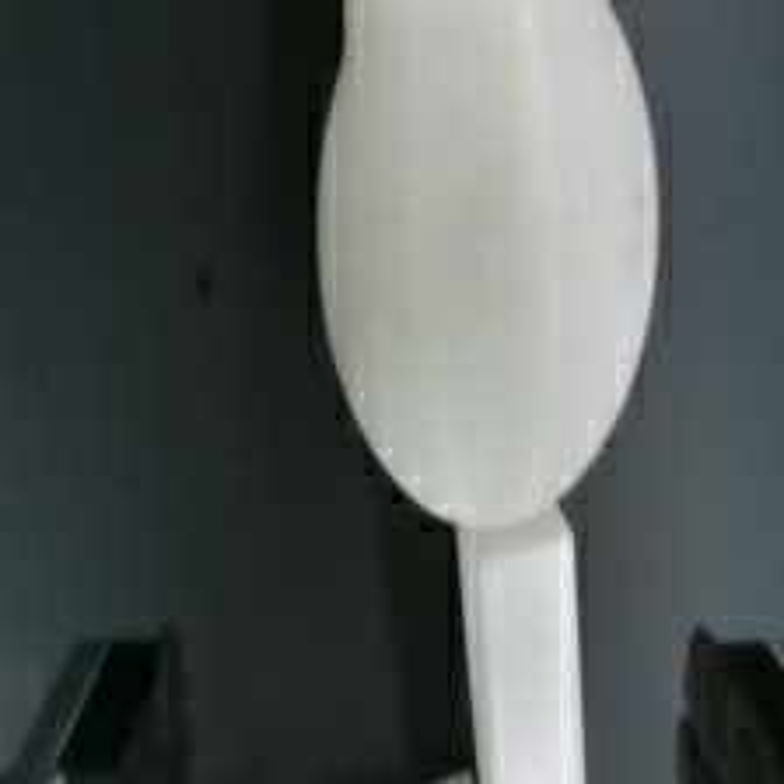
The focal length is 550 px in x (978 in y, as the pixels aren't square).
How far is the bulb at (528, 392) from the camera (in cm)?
9.4
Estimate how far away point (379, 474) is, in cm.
14.2
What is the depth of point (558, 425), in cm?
9.4
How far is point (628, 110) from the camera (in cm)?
8.6
